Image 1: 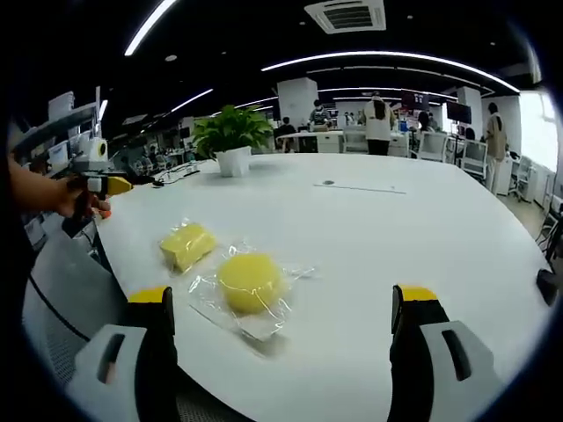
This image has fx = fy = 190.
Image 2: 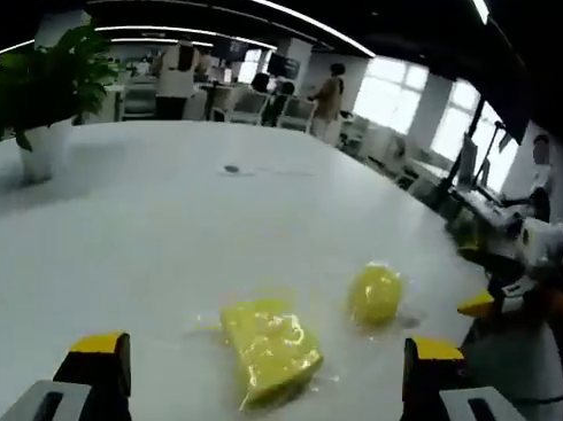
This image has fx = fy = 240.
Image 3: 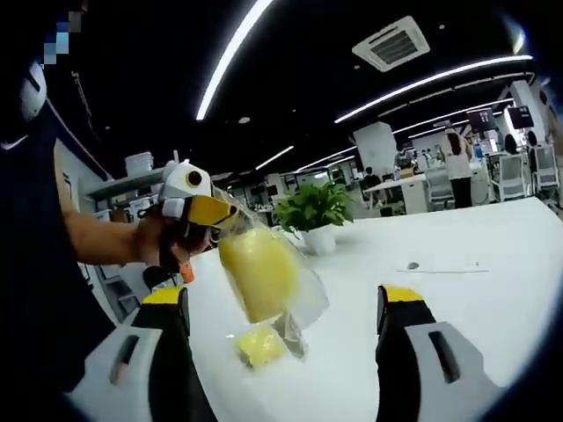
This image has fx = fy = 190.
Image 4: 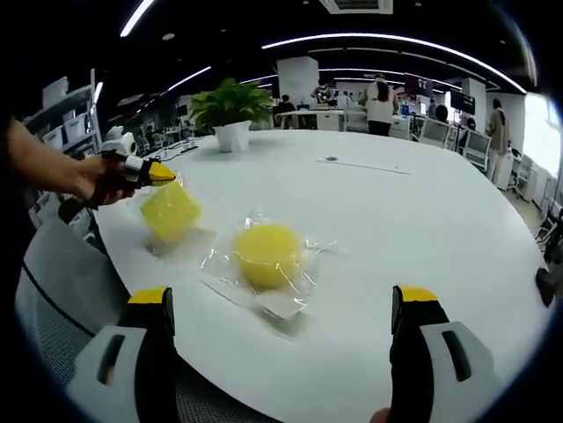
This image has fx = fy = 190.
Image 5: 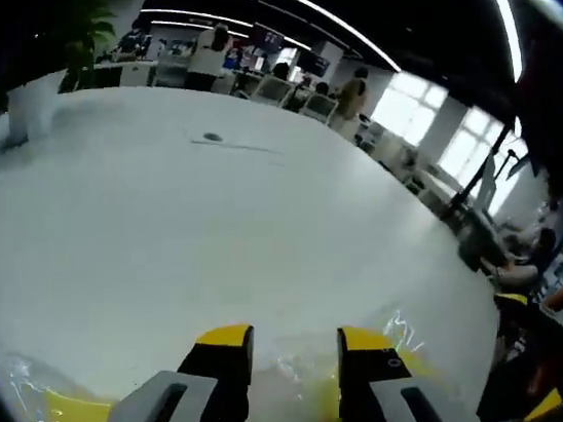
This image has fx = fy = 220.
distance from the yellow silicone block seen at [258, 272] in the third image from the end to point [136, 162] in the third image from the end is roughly 2653mm
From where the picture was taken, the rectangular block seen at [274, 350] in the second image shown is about 178mm away.
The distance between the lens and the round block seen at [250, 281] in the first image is 204mm.
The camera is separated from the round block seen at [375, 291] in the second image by 278mm.
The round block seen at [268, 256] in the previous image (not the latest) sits 194mm from the camera.
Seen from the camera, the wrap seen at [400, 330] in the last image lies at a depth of 185mm.
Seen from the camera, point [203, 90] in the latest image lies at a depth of 2207mm.
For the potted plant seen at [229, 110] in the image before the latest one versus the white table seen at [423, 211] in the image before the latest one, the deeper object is the potted plant.
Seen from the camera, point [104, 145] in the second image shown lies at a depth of 553mm.
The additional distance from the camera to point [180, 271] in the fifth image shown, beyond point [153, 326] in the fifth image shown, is 45mm.
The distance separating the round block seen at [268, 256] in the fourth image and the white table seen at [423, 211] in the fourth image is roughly 308mm.
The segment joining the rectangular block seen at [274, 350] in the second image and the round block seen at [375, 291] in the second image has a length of 160mm.
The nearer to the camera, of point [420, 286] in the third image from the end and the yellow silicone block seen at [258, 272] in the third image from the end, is the yellow silicone block seen at [258, 272] in the third image from the end.
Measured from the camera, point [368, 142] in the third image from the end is 5063mm away.
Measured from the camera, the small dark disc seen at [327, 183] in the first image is 591mm away.
